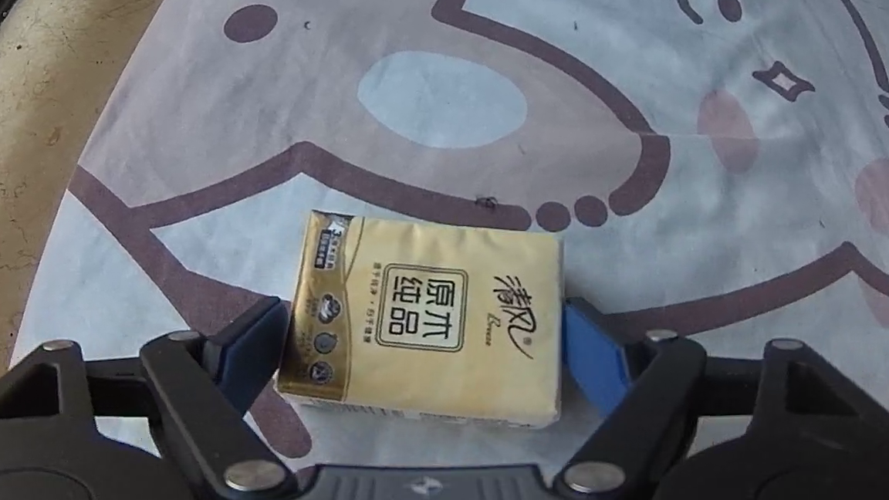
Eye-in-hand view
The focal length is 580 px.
the yellow tissue pack physical width = 0.067 m.
farther target (the yellow tissue pack, the cartoon-print cloth) = The cartoon-print cloth.
